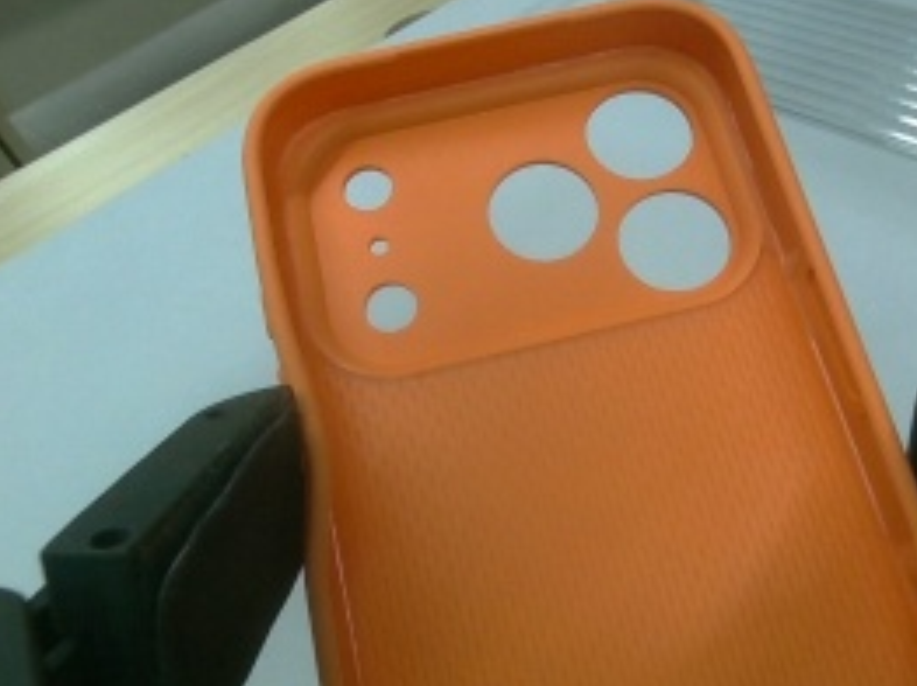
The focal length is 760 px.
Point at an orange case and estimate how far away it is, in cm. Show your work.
Position in the image: (628, 582)
Opposite edges: (312, 475), (876, 392)
Apparent size = sqrt((876 - 312)**2 + (475 - 392)**2) = 570 px
Real size ~ 6.6 cm
Depth = focal length * real size / apparent size = 760 * 6.6 / 570 = 8.8 cm
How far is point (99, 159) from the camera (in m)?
0.361
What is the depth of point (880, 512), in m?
0.088
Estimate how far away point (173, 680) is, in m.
0.064
